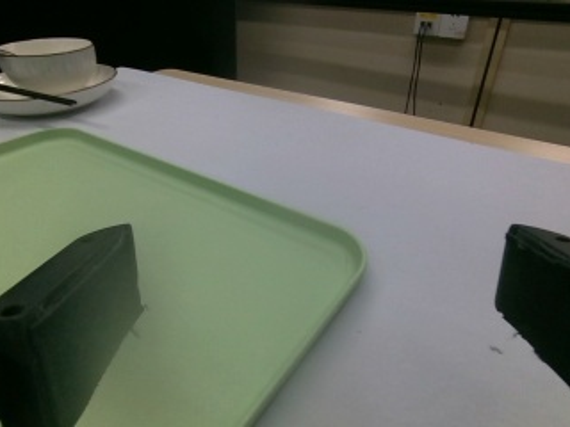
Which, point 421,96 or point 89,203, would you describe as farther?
point 421,96

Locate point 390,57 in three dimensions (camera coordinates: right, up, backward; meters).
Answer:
(0.422, 0.620, -1.535)

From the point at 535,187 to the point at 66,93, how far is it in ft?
1.668

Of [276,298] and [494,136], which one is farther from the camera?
[494,136]

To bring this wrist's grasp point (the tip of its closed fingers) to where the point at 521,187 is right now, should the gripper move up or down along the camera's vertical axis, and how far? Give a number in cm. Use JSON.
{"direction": "up", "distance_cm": 2.8}

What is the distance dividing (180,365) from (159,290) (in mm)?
55

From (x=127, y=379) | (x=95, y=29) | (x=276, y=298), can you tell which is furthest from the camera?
(x=95, y=29)

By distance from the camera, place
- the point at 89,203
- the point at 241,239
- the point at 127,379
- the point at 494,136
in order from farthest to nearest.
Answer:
the point at 494,136
the point at 89,203
the point at 241,239
the point at 127,379

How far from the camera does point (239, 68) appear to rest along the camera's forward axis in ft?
6.300

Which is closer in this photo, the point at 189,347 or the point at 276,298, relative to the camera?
the point at 189,347

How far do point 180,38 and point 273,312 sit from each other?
1.243m

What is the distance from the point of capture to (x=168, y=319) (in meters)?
0.210

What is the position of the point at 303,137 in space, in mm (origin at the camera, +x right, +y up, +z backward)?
(20, 81, -413)

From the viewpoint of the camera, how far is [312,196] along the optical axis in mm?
317

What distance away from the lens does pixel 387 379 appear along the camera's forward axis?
18.2 cm

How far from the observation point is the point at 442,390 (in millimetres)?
177

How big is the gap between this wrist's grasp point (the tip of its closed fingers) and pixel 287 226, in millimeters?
165

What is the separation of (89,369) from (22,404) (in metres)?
0.013

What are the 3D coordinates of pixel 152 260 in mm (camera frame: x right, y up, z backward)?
(-85, -30, -248)

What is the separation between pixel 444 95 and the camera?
150.2cm

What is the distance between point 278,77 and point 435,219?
167.6 centimetres

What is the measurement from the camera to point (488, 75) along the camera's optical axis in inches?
55.05

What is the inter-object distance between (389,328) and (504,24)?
147.8 cm

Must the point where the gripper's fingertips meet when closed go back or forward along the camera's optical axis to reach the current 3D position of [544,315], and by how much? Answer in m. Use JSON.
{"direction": "back", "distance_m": 0.032}

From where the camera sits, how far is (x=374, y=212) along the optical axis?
11.72 inches

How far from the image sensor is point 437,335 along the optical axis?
203 millimetres

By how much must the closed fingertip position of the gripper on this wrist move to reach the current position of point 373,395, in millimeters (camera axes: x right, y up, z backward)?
(32, -77, -64)
